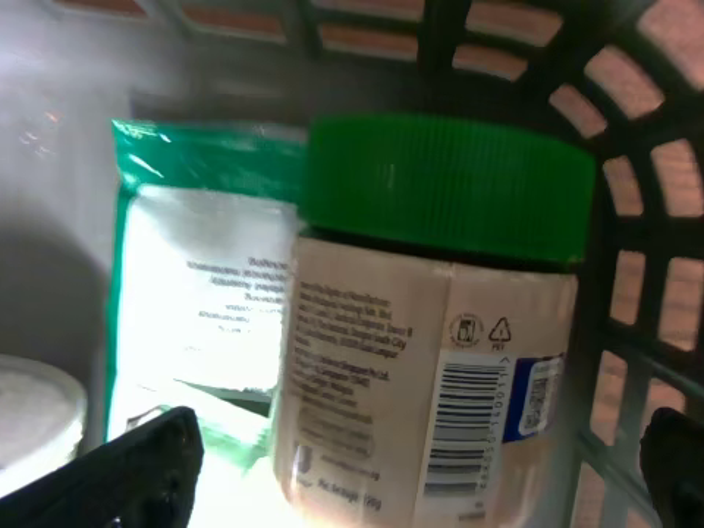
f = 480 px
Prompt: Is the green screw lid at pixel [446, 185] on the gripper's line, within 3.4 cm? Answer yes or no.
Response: no

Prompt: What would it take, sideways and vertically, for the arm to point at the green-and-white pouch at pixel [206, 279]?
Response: left 6.2 cm / up 0.7 cm

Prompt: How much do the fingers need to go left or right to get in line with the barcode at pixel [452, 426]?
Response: right 0.7 cm

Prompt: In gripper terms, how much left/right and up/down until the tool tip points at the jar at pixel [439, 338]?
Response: right 0.4 cm / up 2.5 cm

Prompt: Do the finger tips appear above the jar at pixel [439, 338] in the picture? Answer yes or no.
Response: no

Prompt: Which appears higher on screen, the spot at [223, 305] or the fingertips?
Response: the spot at [223, 305]

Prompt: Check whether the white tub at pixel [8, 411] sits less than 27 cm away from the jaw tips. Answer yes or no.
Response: yes

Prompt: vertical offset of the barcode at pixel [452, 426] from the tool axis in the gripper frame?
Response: up 0.9 cm

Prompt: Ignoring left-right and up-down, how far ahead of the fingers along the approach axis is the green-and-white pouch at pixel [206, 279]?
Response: 5.3 cm

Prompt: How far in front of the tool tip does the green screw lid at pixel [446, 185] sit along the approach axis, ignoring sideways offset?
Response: 0.8 cm

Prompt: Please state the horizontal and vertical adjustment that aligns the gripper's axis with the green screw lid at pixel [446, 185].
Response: right 0.5 cm / up 4.9 cm

